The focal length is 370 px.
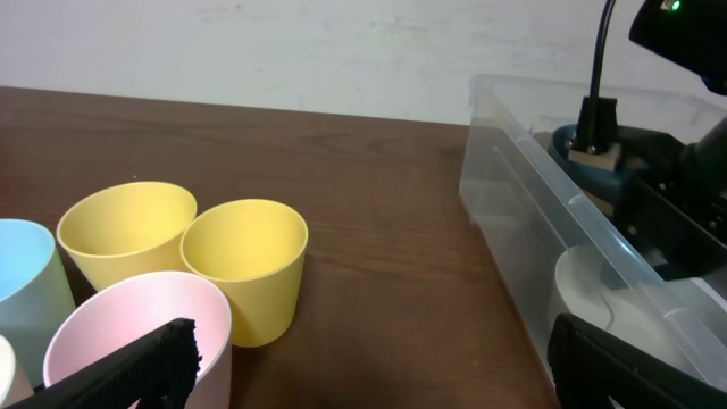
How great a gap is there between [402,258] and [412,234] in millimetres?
38

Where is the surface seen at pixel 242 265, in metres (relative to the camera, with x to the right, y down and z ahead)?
(-0.095, 0.046, 0.282)

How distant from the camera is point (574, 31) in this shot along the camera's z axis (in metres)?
0.540

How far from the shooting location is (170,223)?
0.273 metres

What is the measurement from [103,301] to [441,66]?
1.716ft

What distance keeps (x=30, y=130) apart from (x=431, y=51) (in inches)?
21.72

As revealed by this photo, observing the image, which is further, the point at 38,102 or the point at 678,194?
the point at 38,102

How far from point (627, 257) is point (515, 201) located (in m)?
0.130

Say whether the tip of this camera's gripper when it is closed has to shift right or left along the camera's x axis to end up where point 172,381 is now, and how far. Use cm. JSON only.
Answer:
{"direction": "left", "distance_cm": 4.4}

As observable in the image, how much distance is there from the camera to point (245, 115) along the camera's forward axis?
0.566 m

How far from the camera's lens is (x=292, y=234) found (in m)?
0.261

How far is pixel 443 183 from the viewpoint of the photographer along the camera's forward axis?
46.8 cm

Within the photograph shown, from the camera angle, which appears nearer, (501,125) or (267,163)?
(501,125)

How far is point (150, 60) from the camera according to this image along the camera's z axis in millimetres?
549

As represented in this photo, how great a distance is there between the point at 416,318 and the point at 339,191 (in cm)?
18.5

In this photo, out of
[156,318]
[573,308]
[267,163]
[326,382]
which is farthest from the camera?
[267,163]

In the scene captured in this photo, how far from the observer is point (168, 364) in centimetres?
8.2

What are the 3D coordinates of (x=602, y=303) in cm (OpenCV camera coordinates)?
(13.0, 5.4, 20.0)

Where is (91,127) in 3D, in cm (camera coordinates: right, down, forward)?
(-36.9, -10.4, 48.9)

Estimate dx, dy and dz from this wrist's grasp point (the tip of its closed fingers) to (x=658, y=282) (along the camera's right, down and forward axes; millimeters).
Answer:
(129, 0, 64)

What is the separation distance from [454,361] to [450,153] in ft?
1.086

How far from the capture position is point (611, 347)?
6.8cm

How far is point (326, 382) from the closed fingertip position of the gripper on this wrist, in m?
0.179

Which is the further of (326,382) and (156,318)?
(326,382)

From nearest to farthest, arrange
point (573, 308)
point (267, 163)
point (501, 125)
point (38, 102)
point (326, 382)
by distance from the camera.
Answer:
point (573, 308) → point (326, 382) → point (501, 125) → point (267, 163) → point (38, 102)

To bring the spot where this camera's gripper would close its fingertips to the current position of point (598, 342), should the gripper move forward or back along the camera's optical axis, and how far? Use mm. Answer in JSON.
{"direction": "back", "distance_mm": 25}

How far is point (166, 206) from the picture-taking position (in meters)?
0.270
